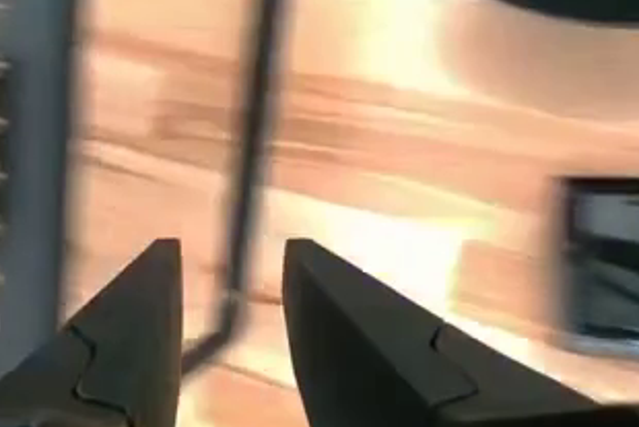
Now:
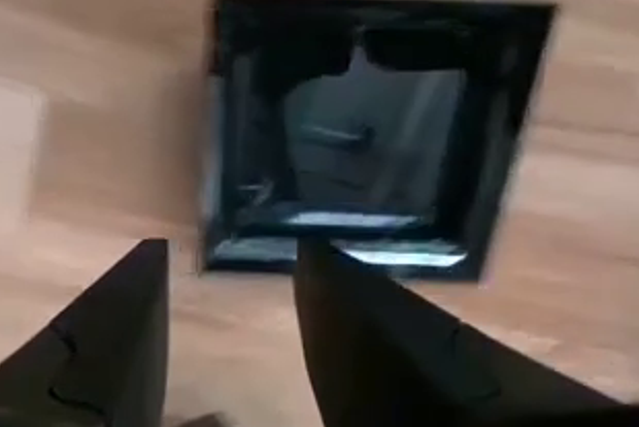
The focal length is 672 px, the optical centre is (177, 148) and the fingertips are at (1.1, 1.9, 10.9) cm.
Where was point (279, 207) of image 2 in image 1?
[622, 316]
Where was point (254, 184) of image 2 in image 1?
[603, 300]
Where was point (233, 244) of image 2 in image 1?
[589, 338]
